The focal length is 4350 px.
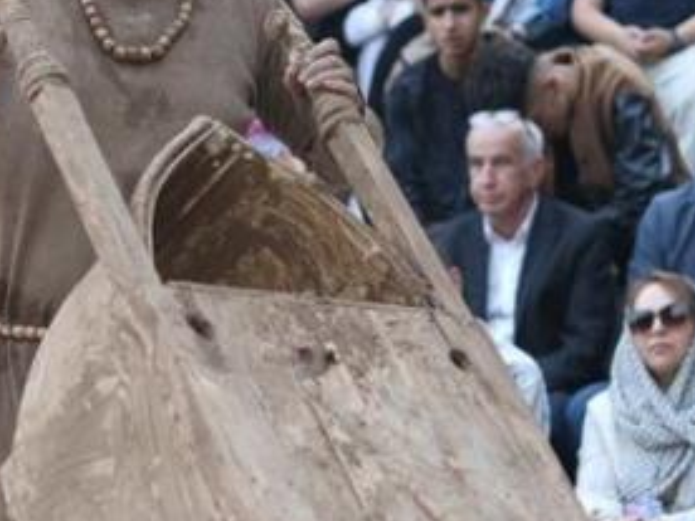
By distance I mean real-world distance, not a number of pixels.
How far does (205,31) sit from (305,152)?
13.0 inches

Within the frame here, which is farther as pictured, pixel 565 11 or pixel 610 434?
pixel 565 11

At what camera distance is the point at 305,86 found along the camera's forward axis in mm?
8159

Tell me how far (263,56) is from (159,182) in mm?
591

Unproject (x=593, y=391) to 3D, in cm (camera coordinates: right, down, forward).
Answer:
(68, 36, 1218)

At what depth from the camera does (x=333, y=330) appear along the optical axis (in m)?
7.61

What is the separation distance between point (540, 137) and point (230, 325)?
5.49 m

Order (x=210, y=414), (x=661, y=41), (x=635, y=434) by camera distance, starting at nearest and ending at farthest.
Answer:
(x=210, y=414) < (x=635, y=434) < (x=661, y=41)

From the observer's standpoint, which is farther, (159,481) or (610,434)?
(610,434)

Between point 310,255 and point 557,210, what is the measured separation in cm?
470

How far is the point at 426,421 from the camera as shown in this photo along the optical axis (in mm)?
7532

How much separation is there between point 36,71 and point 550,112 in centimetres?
564

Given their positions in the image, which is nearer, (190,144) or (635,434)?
(190,144)

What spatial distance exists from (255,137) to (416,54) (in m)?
0.96

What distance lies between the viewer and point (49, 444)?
754 centimetres

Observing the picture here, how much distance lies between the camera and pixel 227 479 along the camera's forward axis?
23.7 feet

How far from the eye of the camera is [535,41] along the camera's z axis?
1428 cm

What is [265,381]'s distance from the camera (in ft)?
24.4

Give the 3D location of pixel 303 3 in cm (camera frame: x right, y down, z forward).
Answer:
(-15, -90, 1521)

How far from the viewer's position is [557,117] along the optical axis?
1333 cm

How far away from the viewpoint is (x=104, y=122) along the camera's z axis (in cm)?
810

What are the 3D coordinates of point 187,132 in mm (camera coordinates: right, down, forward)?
(-289, -232, 7863)

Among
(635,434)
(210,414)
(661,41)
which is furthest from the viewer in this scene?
(661,41)
